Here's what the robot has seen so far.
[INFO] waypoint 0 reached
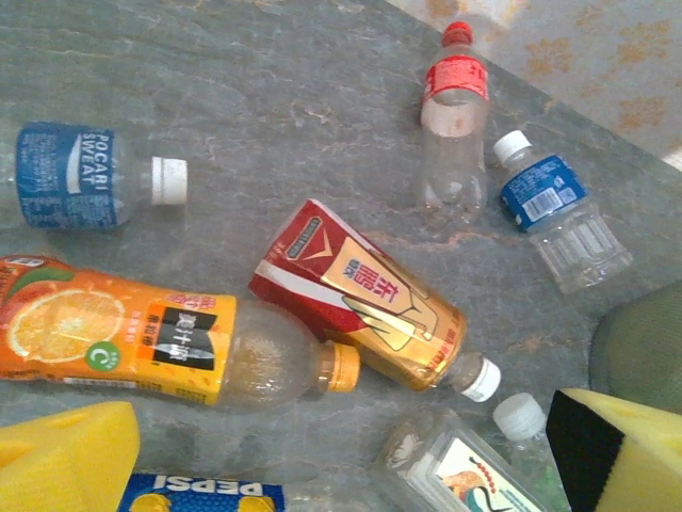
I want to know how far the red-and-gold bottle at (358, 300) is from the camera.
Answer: 255 mm
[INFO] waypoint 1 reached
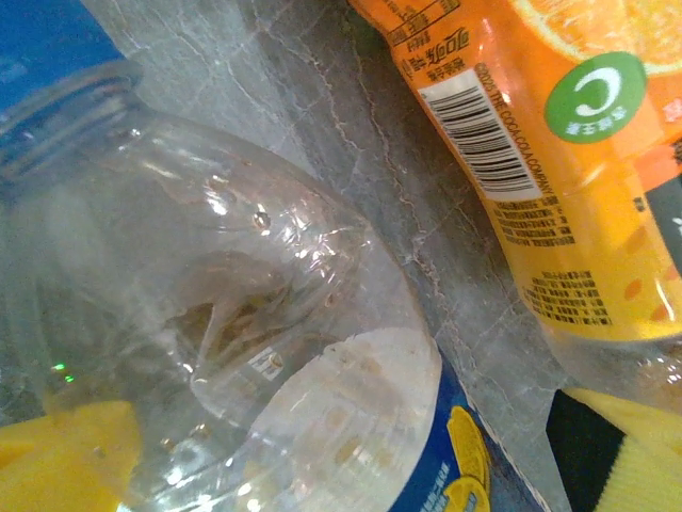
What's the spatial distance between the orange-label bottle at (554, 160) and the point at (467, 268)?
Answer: 59 mm
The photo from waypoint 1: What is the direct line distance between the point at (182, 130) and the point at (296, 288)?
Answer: 48 mm
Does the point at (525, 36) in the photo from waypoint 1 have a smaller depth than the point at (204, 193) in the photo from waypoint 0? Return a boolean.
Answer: true
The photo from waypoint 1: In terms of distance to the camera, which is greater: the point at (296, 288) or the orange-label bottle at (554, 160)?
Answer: the point at (296, 288)
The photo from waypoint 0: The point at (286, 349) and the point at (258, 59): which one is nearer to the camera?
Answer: the point at (286, 349)
